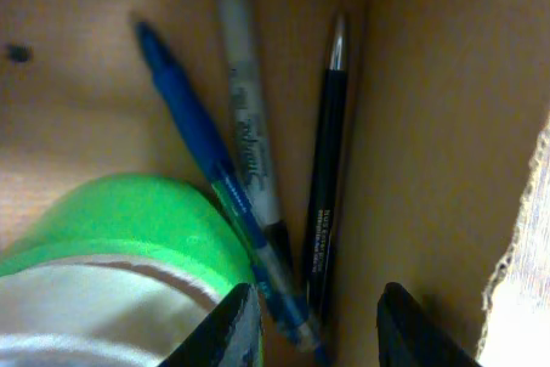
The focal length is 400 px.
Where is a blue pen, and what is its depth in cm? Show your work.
Position in the image: (289, 310)
Endpoints: (139, 22), (311, 351)
Apparent size = sqrt((311 - 139)**2 + (351 - 22)**2) = 371 px
Real size ~ 14.8 cm
Distance from the camera = focal length * real size / apparent size = 400 * 14.8 / 371 = 16.0 cm
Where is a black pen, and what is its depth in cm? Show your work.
Position in the image: (318, 242)
Endpoints: (314, 313), (338, 16)
Apparent size = sqrt((338 - 314)**2 + (313 - 16)**2) = 298 px
Real size ~ 12.4 cm
Distance from the camera = focal length * real size / apparent size = 400 * 12.4 / 298 = 16.6 cm
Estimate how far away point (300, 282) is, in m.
0.174
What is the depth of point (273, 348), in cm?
18.5
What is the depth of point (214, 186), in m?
0.150
